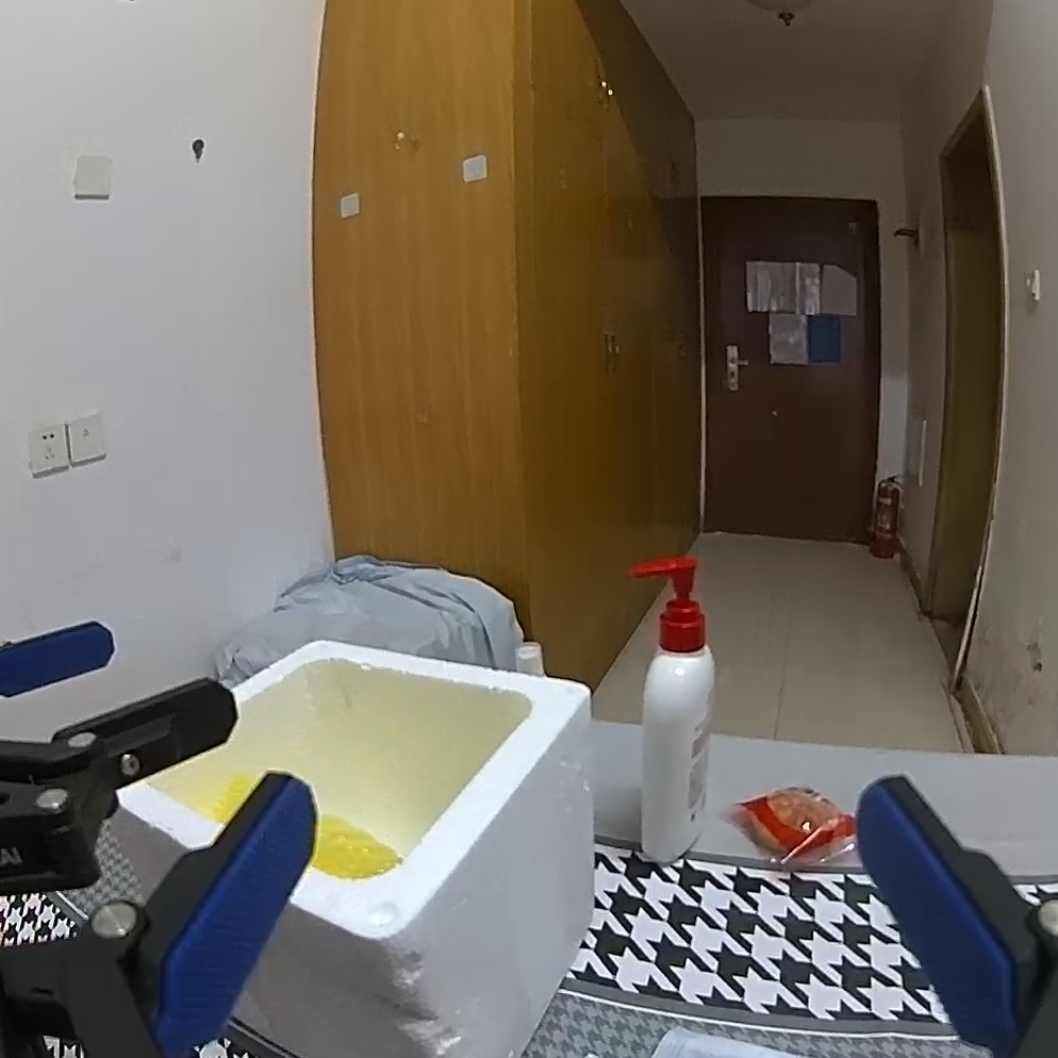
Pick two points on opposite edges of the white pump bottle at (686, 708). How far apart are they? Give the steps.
Real size ≈ 4.4 cm
Edge pixels: (641, 710), (713, 708)
Size in the image = √((713 − 641)² + (710 − 708)²) = 72 px
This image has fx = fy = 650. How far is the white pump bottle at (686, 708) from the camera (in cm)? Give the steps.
Depth = focal length × real size ÷ size in the image = 650 × 4.4 ÷ 72 = 39.7 cm
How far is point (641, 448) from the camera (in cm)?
246.5
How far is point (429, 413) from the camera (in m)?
1.497
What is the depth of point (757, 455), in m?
3.723
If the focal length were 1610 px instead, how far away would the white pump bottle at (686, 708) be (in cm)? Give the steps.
Depth = focal length × real size ÷ size in the image = 1610 × 4.4 ÷ 72 = 98.4 cm
